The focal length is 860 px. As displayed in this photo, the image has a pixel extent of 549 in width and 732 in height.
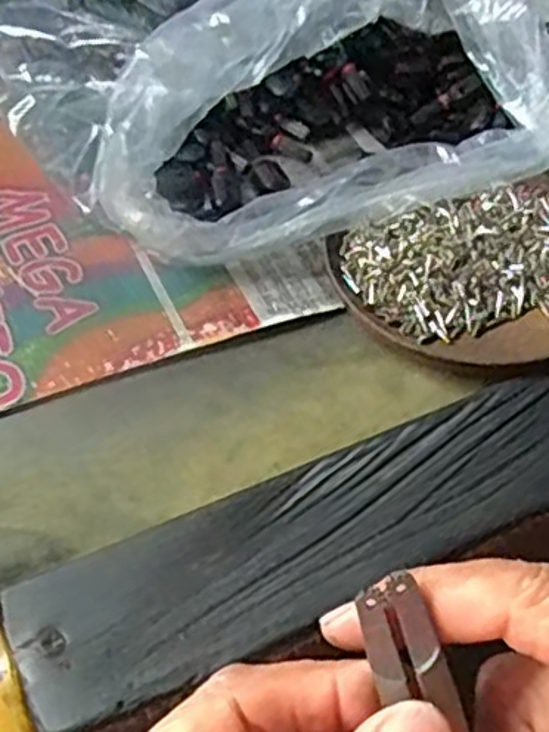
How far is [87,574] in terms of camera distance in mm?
262

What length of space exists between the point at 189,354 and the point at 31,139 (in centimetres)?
14.2

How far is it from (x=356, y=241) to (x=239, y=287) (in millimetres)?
51

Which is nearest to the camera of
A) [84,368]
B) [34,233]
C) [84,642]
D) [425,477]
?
[84,642]

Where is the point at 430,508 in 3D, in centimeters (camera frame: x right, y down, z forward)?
(5.2, 4.7, 28.3)

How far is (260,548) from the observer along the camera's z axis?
0.887ft

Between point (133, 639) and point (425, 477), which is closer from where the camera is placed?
point (133, 639)

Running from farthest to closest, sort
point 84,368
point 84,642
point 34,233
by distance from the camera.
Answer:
point 34,233 → point 84,368 → point 84,642

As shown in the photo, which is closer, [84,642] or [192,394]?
[84,642]

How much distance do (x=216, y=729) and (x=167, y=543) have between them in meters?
0.100

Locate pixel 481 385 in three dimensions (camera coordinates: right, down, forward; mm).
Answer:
(77, 7, 318)

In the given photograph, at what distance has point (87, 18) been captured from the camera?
0.406 metres

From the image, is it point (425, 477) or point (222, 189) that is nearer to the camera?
point (425, 477)

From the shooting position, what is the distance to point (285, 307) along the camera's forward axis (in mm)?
341

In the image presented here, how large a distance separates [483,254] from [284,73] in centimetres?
13.7

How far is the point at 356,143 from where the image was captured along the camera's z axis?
413 millimetres

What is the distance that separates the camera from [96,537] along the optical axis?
0.279 m

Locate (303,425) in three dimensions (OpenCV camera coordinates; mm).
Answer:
(11, 22, 311)

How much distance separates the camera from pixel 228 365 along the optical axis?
12.80 inches

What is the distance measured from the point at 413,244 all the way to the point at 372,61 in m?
0.128

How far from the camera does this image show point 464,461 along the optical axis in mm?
295

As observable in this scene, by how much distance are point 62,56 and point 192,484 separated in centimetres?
22.9

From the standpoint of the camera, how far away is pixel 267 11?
376 mm
